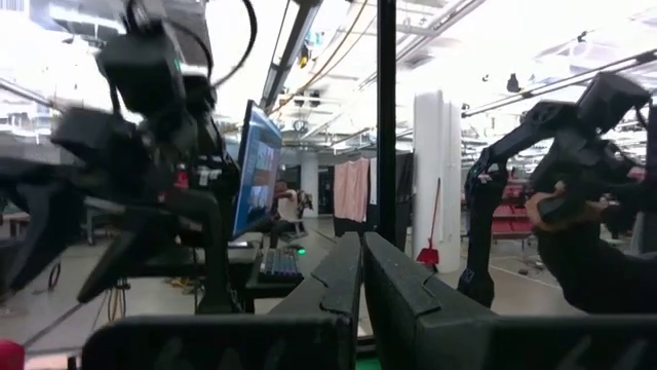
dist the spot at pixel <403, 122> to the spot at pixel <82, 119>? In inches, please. 192.6 in.
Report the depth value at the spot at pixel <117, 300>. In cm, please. 113.3 cm.
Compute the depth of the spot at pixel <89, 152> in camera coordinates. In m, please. 0.258 m.
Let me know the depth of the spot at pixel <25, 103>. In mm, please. 4149 mm.
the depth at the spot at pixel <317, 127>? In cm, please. 539.2 cm.
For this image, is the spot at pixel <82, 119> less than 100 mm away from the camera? No.
